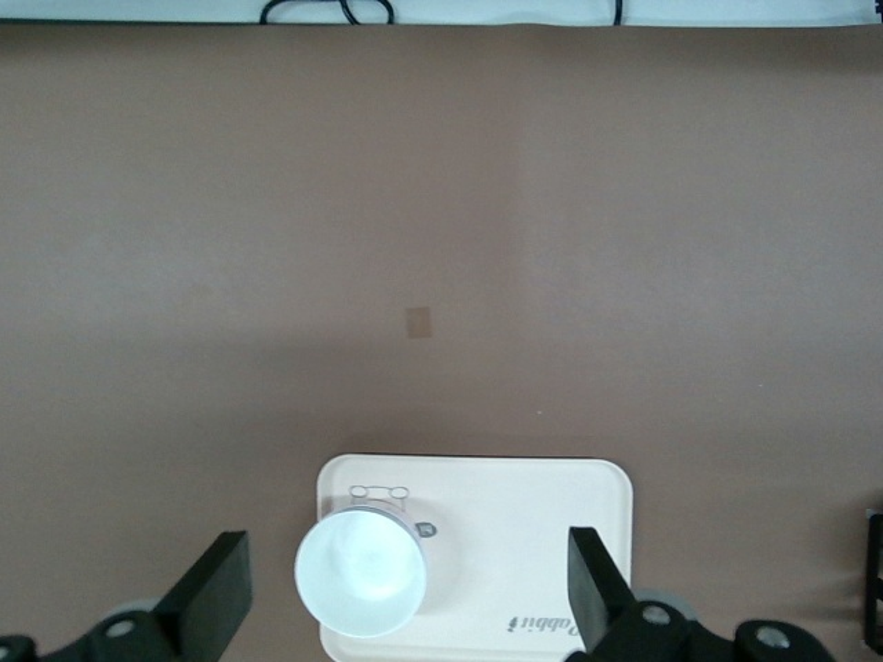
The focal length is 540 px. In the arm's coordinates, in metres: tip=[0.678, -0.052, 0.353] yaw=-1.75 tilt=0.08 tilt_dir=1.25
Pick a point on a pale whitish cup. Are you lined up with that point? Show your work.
Pale whitish cup: pixel (360, 564)
Where the gripper would land: (465, 372)
Error right in the picture ~ -0.105 m
Error up in the picture ~ -0.187 m
Picture right, in the arm's axes = (cos(yaw), sin(yaw)) = (cos(-1.75), sin(-1.75)) = (-0.178, -0.984)
Picture up, in the arm's axes = (-sin(yaw), cos(yaw)) = (0.984, -0.178)
Move = error right * picture right + error up * picture up = -0.105 * (-0.178, -0.984) + (-0.187) * (0.984, -0.178) = (-0.165, 0.137) m
Goal = tip + move = (0.678, -0.052) + (-0.165, 0.137) = (0.513, 0.085) m
Distance to move = sqrt((-0.165)**2 + 0.137**2) = 0.214 m
Lined up (within 0.02 m)? 0.214 >= 0.02, so no
